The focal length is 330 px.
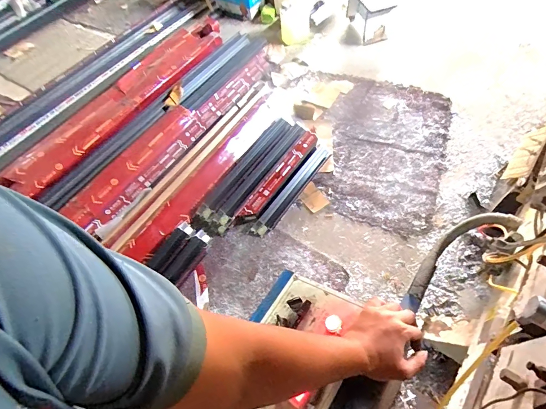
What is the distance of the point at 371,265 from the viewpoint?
62.61 inches

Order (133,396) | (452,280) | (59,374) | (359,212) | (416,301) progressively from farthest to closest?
(359,212) > (452,280) > (416,301) > (133,396) > (59,374)

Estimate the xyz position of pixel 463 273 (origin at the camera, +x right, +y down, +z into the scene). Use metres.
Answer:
(0.890, 0.323, 1.545)

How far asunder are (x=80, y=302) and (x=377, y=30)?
289.9 cm

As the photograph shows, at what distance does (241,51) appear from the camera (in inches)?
99.36

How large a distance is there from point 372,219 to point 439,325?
0.622 metres

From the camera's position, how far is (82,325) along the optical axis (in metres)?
0.186

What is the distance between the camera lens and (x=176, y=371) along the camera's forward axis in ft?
0.773

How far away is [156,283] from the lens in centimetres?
25.9

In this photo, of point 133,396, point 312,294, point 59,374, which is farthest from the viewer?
point 312,294

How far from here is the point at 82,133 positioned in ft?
6.498

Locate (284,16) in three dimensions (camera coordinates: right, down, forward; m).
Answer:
(0.087, -1.423, 2.498)

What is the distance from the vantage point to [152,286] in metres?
0.250

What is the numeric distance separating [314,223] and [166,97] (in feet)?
4.335

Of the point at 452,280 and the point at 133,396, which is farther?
the point at 452,280

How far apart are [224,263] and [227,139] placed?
776 mm

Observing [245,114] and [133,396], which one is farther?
[245,114]

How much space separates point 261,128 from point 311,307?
169.6 cm

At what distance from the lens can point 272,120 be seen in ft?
7.072

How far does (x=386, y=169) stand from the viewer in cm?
189.8

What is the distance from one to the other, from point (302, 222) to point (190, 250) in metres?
0.579

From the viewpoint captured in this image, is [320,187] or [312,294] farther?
[320,187]

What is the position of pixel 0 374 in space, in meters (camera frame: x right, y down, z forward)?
(-0.126, 0.079, 0.152)
